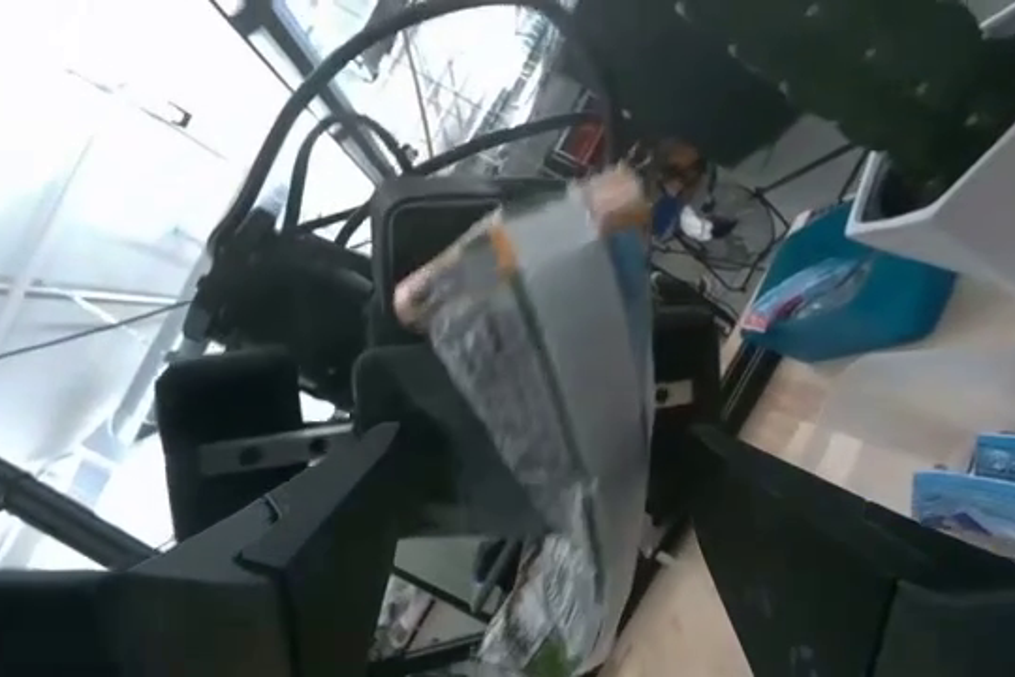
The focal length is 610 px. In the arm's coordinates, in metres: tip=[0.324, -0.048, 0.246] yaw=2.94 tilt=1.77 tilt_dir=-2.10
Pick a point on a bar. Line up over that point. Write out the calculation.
Bar: at (540, 358)
Spot straight below the gripper: (579, 466)
Gap right in the picture ≈ 0.012 m, ignoring height (the point only appears left of the landing spot because of the viewpoint)
Gap up in the picture ≈ -0.007 m, ignoring height (the point only appears above the landing spot because of the viewpoint)
Picture right, in the arm's axes = (cos(yaw), sin(yaw)) = (cos(2.94), sin(2.94)) = (-0.980, 0.200)
Picture up, in the arm's axes = (-sin(yaw), cos(yaw)) = (-0.200, -0.980)
Move = gap right × picture right + gap up × picture up = 0.012 × (-0.980, 0.200) + (-0.007) × (-0.200, -0.980) = (-0.010, 0.009) m
Target = tip + move = (0.324, -0.048) + (-0.010, 0.009) = (0.314, -0.039) m
Distance to move = √((-0.010)² + 0.009²) = 0.013 m
Lined up before the move (within 0.02 m)? 0.013 < 0.02, so yes
